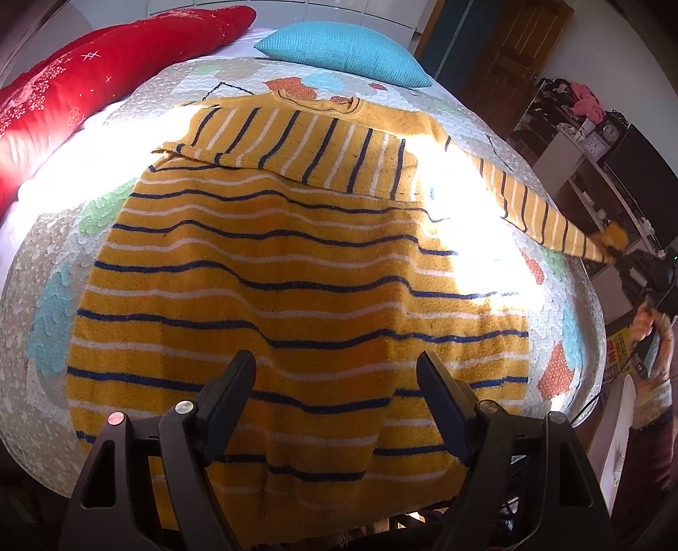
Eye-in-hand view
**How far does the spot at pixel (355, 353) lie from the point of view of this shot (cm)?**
14.9 centimetres.

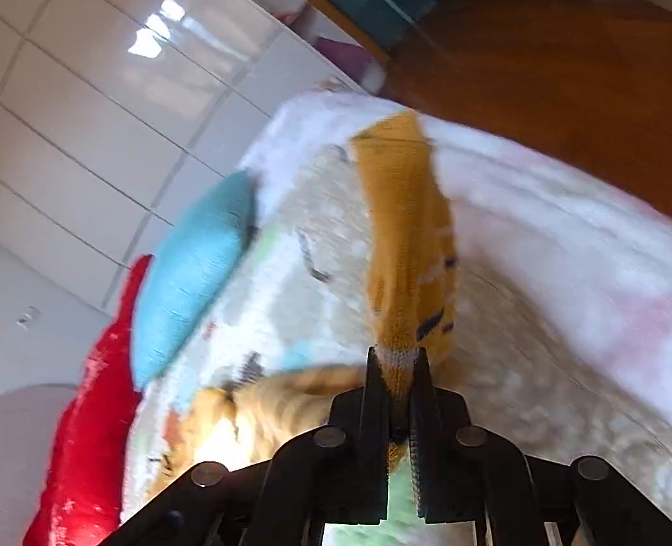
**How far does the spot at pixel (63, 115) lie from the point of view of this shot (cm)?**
169.8 centimetres.

